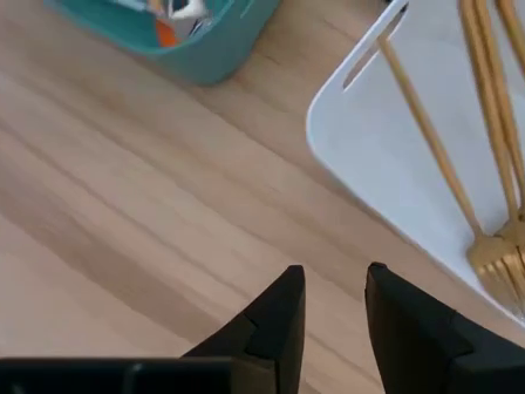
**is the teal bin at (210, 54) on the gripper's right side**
no

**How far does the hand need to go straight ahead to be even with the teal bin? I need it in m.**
0.135 meters

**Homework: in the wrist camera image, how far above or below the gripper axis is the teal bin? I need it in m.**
up by 0.064 meters

